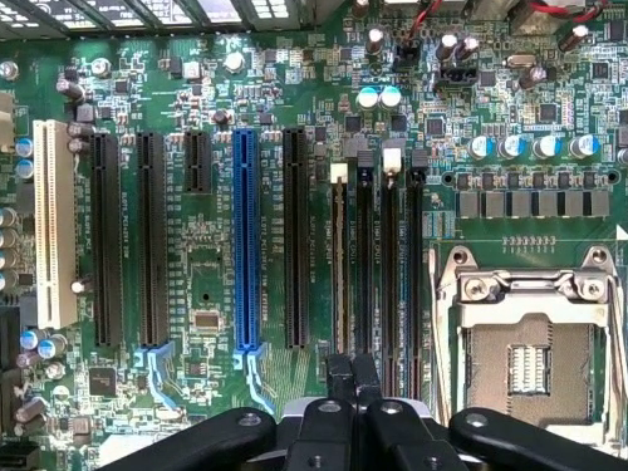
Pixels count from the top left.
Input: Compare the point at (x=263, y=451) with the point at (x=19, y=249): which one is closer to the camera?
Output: Checking the point at (x=263, y=451) against the point at (x=19, y=249), the one with less depth is the point at (x=263, y=451).
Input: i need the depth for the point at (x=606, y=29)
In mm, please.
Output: The distance between the lens and the point at (x=606, y=29) is 198 millimetres.
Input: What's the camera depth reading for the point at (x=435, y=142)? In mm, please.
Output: The range from the camera to the point at (x=435, y=142) is 203 millimetres.
